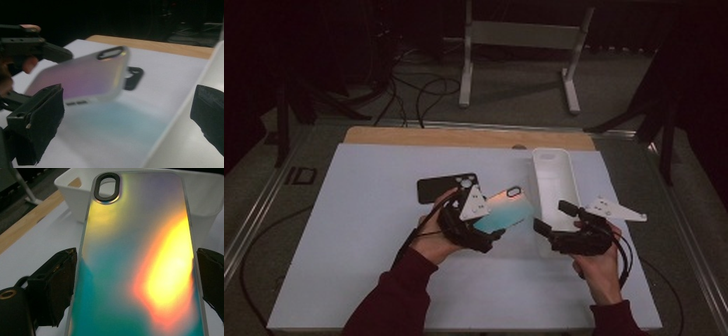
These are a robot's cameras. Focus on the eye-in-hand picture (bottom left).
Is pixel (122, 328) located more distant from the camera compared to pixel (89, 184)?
nope
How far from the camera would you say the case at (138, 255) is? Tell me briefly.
8.4 cm from the camera.
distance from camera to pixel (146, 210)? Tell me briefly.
About 9.6 cm.
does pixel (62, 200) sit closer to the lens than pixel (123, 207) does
nope
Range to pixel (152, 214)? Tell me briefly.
Estimated at 9.5 cm.
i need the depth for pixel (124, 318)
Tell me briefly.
The camera is 7.2 cm from pixel (124, 318).
